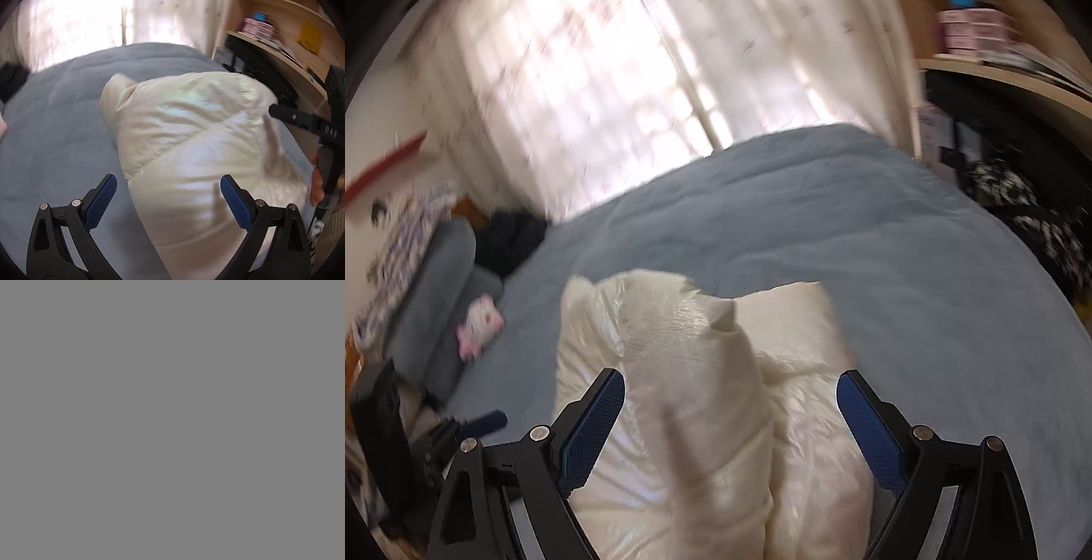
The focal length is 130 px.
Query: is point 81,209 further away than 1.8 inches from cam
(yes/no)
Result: yes
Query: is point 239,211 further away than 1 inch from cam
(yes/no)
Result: yes
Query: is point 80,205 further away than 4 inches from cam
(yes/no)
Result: no
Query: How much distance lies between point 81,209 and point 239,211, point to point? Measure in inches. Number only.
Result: 3.9
